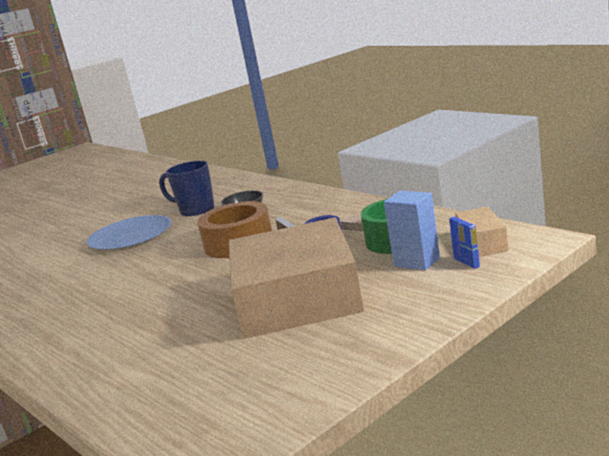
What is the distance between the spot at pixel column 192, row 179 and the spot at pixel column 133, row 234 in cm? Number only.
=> 13
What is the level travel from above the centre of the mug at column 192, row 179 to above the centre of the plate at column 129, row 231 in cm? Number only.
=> 13
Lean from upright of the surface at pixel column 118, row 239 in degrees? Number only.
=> 90
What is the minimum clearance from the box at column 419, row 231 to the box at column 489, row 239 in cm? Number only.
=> 4
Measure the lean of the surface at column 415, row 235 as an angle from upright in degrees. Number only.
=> 1
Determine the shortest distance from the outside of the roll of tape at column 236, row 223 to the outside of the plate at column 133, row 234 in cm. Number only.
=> 10
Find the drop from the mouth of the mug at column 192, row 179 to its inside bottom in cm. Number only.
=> 8
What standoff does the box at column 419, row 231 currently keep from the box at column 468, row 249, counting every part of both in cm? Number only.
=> 2
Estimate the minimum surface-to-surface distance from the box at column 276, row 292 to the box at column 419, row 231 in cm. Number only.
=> 6
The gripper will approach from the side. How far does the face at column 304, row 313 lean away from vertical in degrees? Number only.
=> 0
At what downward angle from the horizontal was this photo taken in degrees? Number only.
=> 21
